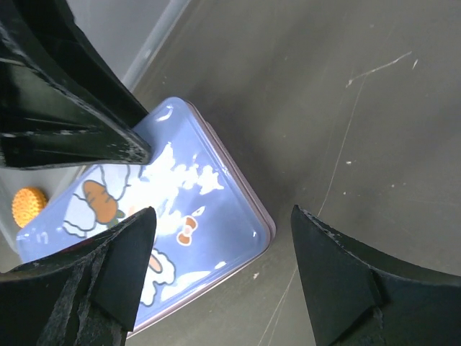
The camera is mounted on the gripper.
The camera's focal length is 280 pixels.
Please say distance from gripper finger tip until the lid at column 215, row 227. Give it in inches.

0.9 inches

Camera view: the orange cookie at column 29, row 201 left or right of the gripper?

left

How much more forward travel do the fingers need to be level with the orange cookie at column 29, row 201 (inches)?

3.7 inches

